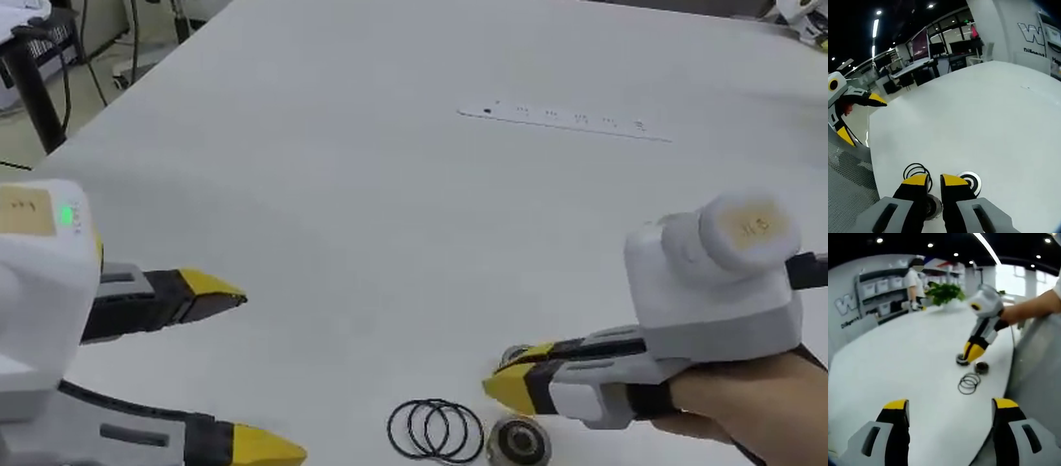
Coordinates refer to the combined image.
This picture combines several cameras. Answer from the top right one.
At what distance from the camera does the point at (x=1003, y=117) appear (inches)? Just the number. 9.1
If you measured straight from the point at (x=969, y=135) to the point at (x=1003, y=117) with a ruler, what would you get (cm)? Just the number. 10.8
